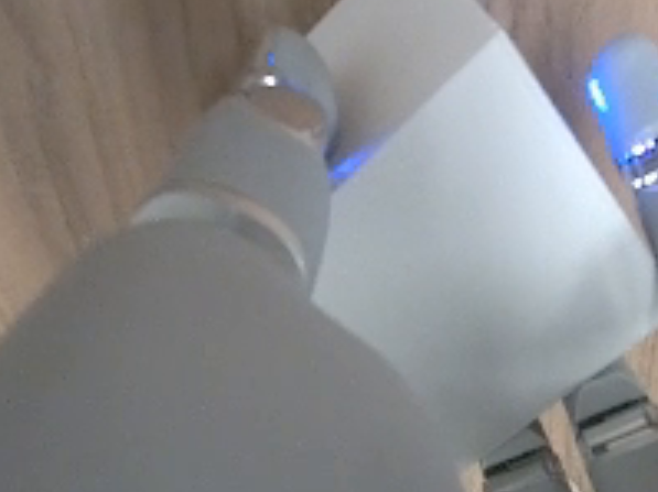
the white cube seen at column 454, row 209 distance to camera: 0.130m
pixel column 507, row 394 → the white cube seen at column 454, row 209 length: 0.038m
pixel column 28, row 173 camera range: 0.193m
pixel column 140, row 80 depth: 0.186m
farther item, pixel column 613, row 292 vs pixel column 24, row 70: pixel column 24, row 70
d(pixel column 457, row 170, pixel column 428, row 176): 0.005m
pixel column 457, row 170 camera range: 0.128m
